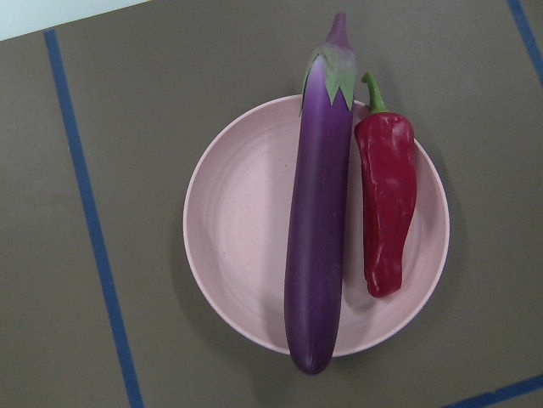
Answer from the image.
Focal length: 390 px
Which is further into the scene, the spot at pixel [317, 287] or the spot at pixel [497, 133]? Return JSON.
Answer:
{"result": "spot at pixel [497, 133]"}
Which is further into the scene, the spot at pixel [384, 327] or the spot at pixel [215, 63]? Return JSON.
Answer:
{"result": "spot at pixel [215, 63]"}
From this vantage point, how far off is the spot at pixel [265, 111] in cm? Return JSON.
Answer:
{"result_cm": 30.7}
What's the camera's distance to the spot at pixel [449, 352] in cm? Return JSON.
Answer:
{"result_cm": 29.7}
